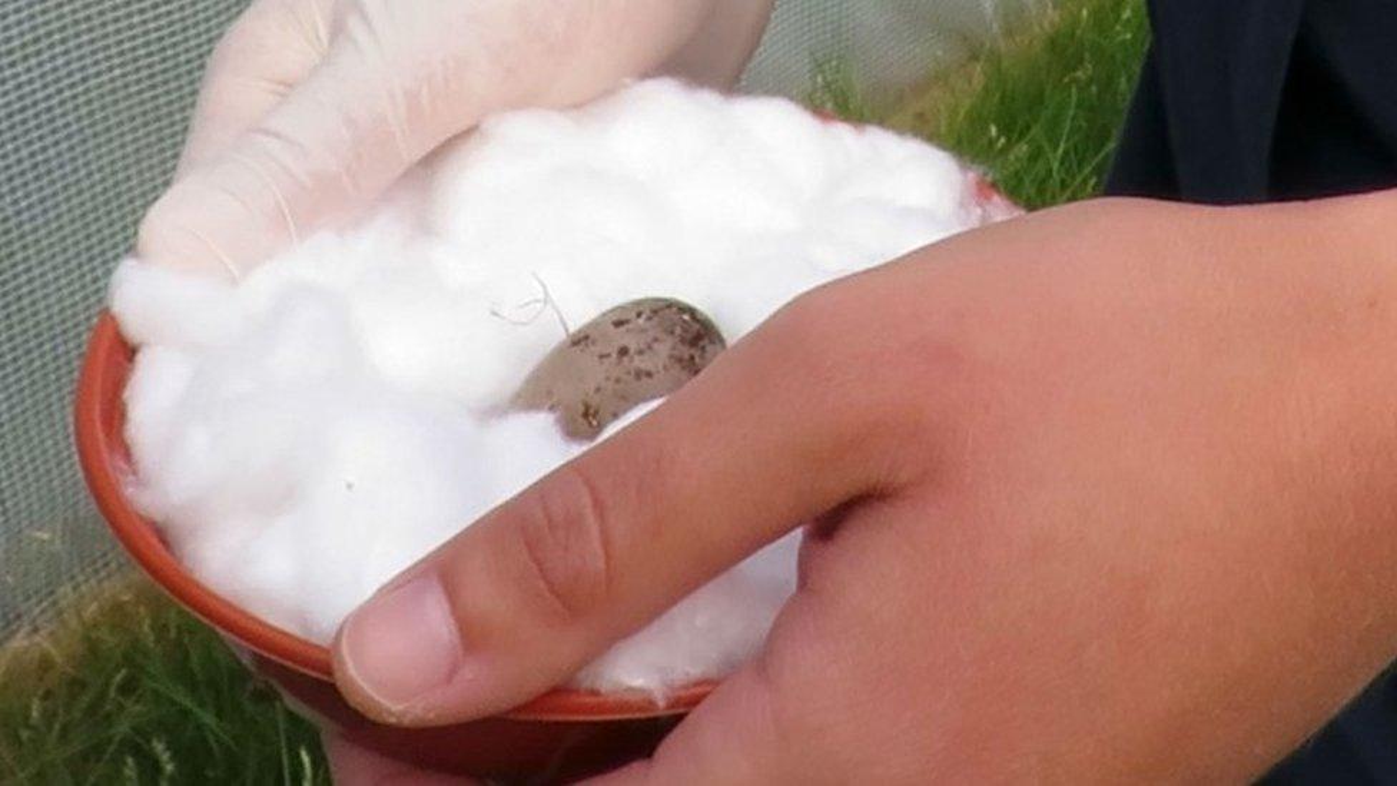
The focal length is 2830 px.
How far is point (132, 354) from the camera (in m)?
0.364
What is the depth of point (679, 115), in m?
0.415
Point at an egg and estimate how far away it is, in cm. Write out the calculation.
Position in the image: (619, 364)
Endpoints: (516, 410), (710, 321)
Span in pixels = sqrt((710 - 516)**2 + (410 - 321)**2) = 213 px
Physical span ~ 2.8 cm
Depth = focal length * physical span / span in pixels = 2830 * 2.8 / 213 = 37.2 cm
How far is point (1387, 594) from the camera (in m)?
0.319
